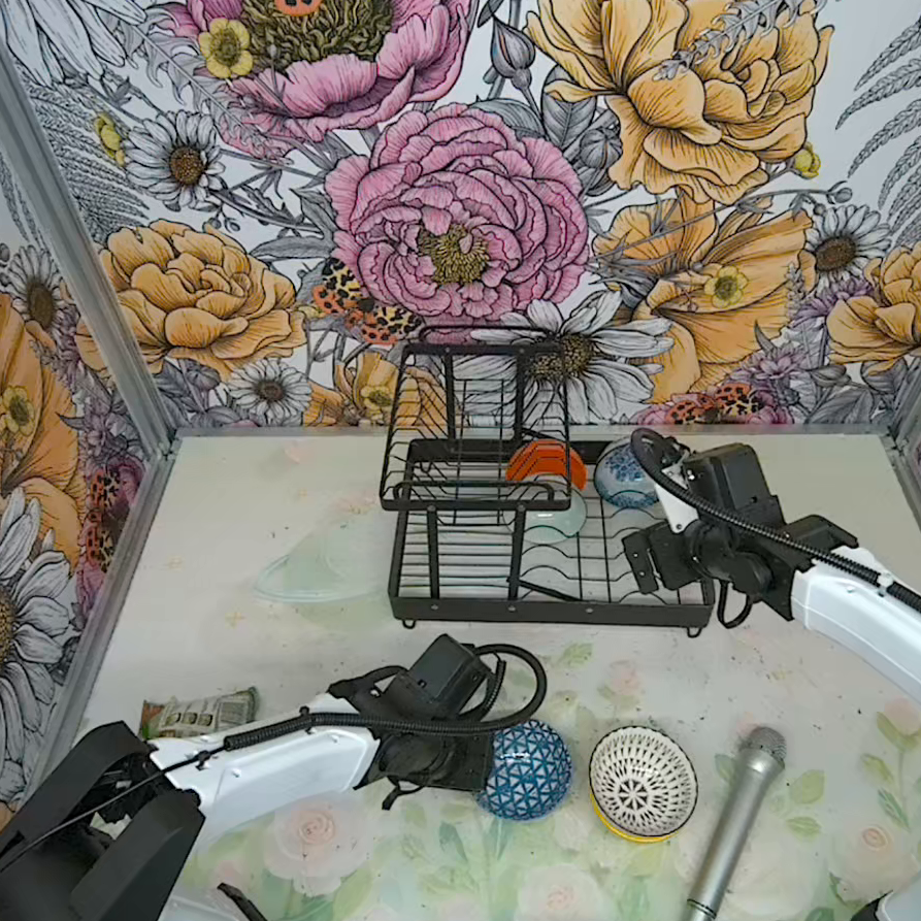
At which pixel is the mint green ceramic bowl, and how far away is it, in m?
(548, 527), 1.087 m
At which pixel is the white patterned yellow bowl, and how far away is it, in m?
(644, 781), 0.851 m
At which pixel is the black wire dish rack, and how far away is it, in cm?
(504, 506), 82.5 cm
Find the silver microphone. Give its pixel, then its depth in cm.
(763, 750), 86.5 cm
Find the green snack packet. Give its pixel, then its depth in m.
(174, 717), 0.898 m
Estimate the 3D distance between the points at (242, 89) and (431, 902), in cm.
90.7
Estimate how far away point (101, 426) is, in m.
1.11
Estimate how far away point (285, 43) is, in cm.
85.0
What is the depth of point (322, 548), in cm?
110.7
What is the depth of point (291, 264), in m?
1.05
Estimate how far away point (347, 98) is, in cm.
89.2
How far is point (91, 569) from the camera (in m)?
1.08
